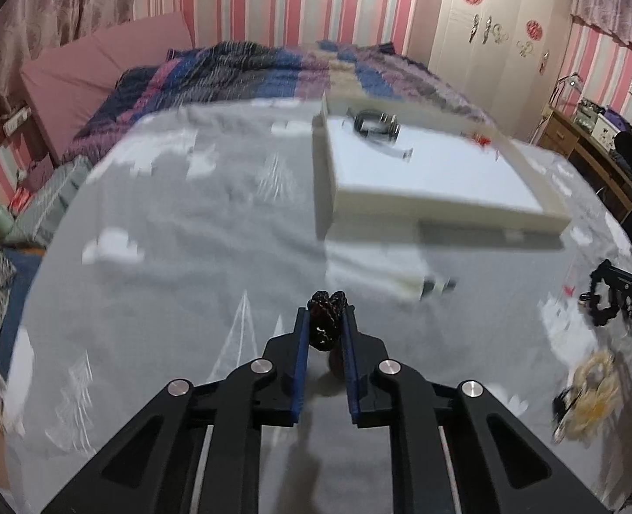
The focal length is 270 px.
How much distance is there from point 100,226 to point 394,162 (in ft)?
1.10

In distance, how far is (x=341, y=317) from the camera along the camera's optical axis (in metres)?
0.12

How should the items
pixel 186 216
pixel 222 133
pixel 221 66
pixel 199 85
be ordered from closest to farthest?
1. pixel 186 216
2. pixel 222 133
3. pixel 199 85
4. pixel 221 66

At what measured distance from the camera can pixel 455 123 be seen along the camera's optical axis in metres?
0.38

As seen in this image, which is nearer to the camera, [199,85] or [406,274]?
[406,274]

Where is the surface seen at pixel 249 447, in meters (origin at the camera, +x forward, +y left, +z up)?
(0.047, 0.015, -0.041)

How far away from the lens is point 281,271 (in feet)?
0.64

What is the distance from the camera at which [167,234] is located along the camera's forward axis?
0.21m

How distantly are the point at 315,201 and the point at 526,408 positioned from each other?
0.26 meters

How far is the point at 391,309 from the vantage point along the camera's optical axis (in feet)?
0.60

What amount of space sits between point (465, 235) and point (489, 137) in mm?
297

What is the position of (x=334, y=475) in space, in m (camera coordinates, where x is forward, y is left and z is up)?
(0.115, -0.009, -0.123)

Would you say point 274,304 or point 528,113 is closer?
point 274,304

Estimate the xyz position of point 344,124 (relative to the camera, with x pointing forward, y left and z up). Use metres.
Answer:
(0.350, -0.040, 0.187)

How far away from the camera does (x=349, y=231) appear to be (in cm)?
22.6

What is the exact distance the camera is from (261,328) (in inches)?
6.64

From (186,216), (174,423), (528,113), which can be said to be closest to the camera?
(174,423)

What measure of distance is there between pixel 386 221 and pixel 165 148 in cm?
28.6

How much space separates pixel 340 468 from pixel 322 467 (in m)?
0.01

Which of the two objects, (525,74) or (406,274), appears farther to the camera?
(525,74)

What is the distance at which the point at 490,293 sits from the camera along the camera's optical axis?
7.75 inches

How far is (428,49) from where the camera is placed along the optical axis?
1.68m

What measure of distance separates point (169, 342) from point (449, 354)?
0.19 m
